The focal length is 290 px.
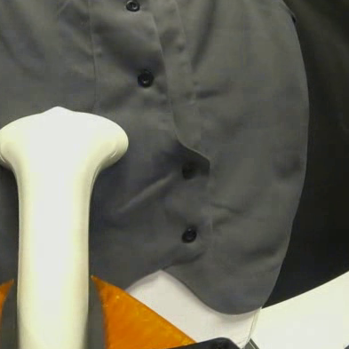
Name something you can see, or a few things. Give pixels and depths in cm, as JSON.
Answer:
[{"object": "shirt", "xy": [116, 99], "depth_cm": 27.3}, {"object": "steamer", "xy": [55, 249], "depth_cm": 12.5}]

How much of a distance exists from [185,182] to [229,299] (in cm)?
18.3

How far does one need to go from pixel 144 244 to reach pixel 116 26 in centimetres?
25.5

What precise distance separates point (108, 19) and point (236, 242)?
307mm

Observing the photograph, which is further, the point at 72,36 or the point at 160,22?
the point at 160,22

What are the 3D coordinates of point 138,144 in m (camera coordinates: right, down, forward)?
(-0.034, -0.033, 0.278)

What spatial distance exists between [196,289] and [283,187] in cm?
16.7

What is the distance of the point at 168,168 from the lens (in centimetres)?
28.9

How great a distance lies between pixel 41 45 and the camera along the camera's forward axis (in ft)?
0.785

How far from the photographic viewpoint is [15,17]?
226 millimetres

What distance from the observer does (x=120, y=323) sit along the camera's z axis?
100 mm

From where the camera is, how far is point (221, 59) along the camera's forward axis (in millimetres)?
320

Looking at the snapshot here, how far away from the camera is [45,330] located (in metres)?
0.094

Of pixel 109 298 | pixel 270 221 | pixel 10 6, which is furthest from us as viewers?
pixel 270 221

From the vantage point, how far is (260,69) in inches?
13.12

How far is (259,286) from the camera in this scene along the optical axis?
0.348 m

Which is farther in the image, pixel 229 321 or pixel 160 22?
pixel 229 321

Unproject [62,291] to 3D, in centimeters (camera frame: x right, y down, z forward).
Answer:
(-4.4, 6.0, 11.2)
